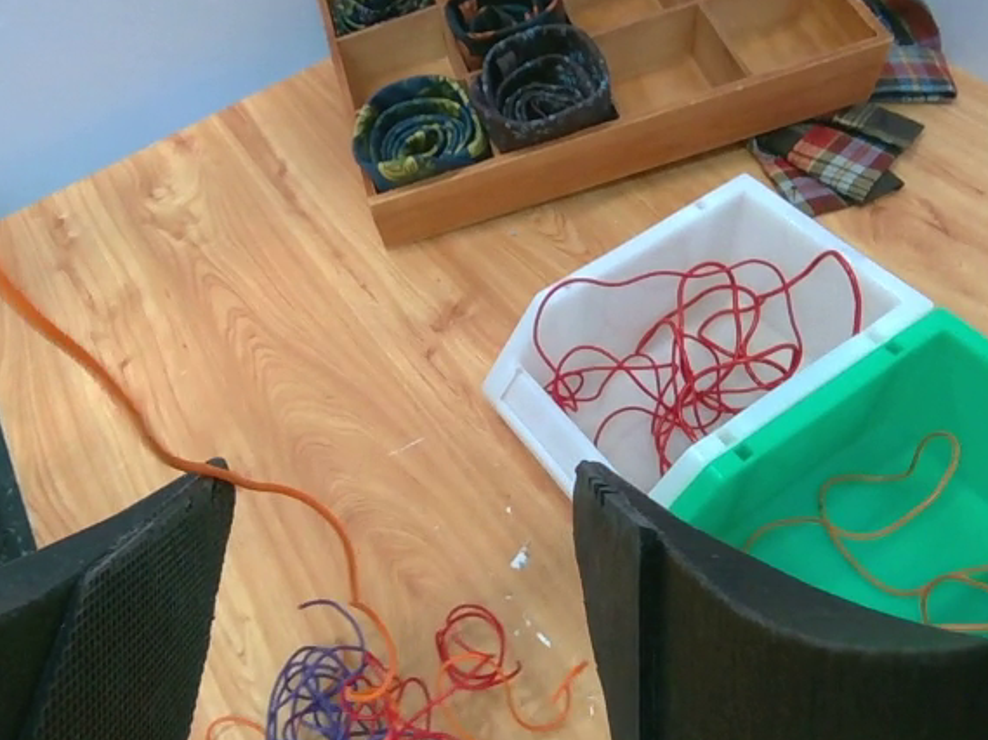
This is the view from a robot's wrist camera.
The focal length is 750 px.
- To tow the white bin at <740, 223> closer to the centre of the photo, which side of it should the rope be tied to, left or right?
= left
- Where should a robot be, left or right of the white bin at <740, 223>, to pull it away from the side edge of the picture it's nearest?
= left
